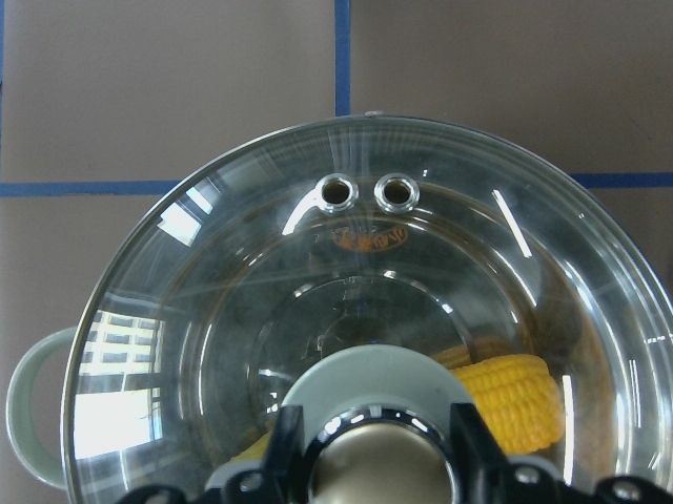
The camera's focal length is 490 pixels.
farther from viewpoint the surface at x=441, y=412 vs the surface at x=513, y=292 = The surface at x=513, y=292
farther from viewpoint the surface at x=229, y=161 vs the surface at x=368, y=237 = The surface at x=368, y=237
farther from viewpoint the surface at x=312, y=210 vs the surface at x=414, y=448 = The surface at x=312, y=210
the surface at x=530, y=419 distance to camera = 223 millimeters
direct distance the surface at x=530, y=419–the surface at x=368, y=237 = 118 millimeters
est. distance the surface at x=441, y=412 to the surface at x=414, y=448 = 19 millimeters
